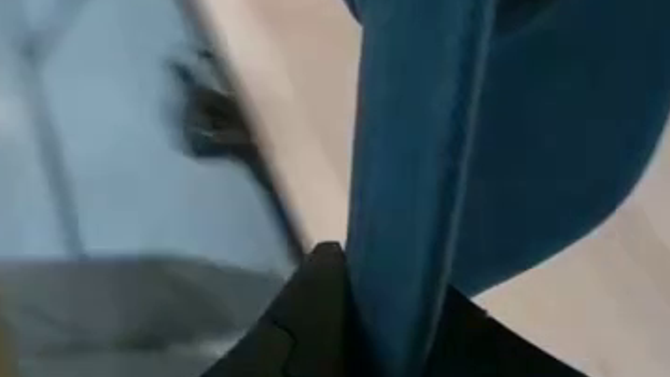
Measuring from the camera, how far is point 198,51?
18.91 inches

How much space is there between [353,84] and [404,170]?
0.321m

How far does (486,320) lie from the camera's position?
2.93 inches

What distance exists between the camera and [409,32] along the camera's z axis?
7.4 centimetres

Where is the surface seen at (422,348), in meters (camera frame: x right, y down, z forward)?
(0.010, 0.018, 0.070)

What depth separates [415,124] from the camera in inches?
2.98

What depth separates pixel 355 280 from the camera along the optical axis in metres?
0.087

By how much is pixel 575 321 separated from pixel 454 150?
0.921ft

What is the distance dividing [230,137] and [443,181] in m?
0.349

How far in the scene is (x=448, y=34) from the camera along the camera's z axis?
0.231 feet

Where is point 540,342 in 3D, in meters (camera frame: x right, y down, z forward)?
(0.109, 0.082, 0.334)

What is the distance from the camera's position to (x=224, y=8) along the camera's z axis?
459 millimetres

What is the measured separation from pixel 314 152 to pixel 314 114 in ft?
0.084

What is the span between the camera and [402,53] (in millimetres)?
75

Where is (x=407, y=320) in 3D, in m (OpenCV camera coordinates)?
(0.009, 0.016, 0.075)

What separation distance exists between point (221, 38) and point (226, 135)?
98 millimetres

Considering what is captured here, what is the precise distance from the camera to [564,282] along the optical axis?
0.324 m
